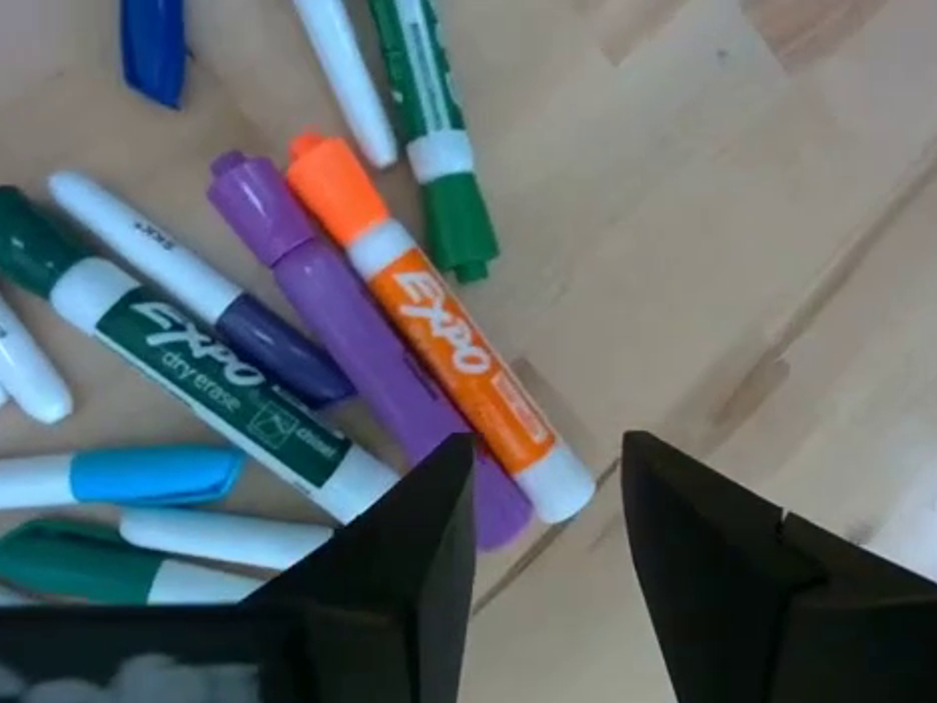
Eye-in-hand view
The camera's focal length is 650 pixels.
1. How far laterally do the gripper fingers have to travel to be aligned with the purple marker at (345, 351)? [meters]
That's 0.050 m left.
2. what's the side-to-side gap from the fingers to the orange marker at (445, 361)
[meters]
Just about 0.025 m left.
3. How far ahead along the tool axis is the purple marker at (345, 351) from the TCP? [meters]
Estimated 0.058 m.
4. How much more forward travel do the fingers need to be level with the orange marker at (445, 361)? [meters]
0.061 m in the pointing direction.
